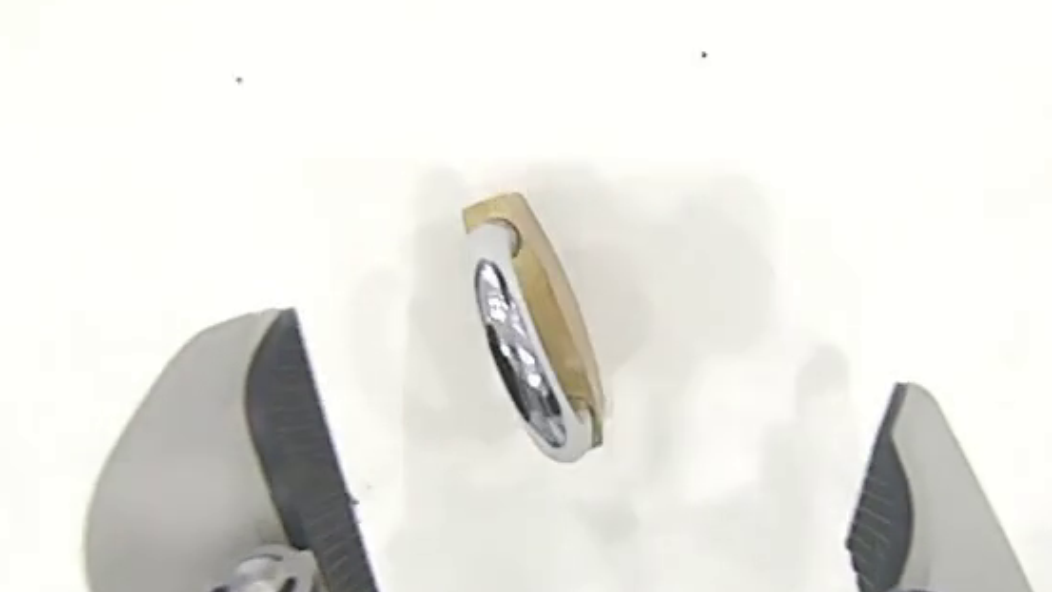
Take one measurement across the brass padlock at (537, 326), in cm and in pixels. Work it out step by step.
Actual size ≈ 1.7 cm
Edges: (487, 343), (581, 313)
Size in pixels = √((581 - 487)² + (343 - 313)²) = 99 px
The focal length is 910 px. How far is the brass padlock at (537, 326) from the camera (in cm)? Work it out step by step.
Depth = focal length × actual size / size in pixels = 910 × 1.7 / 99 = 15.6 cm
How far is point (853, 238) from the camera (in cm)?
18.0
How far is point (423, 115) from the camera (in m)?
0.174
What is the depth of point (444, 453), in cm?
19.0
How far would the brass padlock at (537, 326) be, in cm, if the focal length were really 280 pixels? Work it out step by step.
Depth = focal length × actual size / size in pixels = 280 × 1.7 / 99 = 4.8 cm
